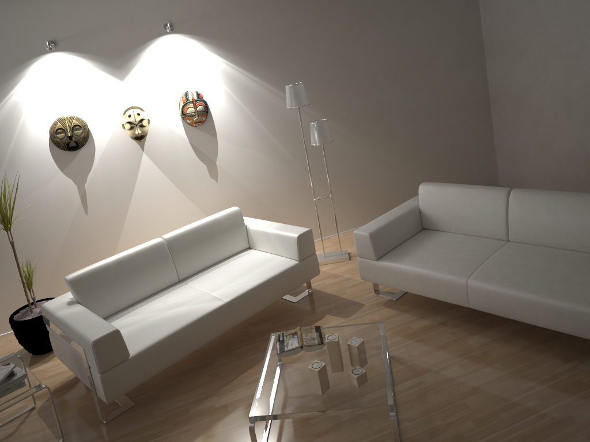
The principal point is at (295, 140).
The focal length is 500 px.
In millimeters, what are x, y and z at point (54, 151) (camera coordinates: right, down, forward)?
(-2072, 92, 4346)

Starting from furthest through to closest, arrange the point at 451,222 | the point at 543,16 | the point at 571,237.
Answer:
the point at 543,16
the point at 451,222
the point at 571,237

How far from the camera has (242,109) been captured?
15.9 feet

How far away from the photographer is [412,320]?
3.46m

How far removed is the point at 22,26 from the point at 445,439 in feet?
13.8

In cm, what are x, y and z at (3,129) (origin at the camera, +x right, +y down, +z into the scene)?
(-243, -9, 421)

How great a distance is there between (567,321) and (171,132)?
134 inches

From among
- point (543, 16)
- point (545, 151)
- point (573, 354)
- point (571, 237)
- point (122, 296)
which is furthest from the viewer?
point (545, 151)

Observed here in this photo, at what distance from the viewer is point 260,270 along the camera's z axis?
3.76 meters

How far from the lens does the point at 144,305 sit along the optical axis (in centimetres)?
350

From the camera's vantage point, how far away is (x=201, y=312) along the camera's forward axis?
329cm

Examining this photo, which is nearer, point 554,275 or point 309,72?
point 554,275

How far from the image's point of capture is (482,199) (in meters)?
3.62

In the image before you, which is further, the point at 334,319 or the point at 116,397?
the point at 334,319

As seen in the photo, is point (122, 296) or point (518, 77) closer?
point (122, 296)

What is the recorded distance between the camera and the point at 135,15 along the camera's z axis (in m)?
4.45

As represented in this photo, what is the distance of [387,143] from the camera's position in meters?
5.37

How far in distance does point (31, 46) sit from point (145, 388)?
2.85m

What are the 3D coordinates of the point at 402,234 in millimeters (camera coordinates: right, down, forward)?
(815, 715, 3824)

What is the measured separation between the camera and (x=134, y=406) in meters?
3.08

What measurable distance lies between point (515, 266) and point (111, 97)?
11.4 feet

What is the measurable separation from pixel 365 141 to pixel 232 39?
5.65 feet

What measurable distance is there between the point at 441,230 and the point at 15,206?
353 centimetres
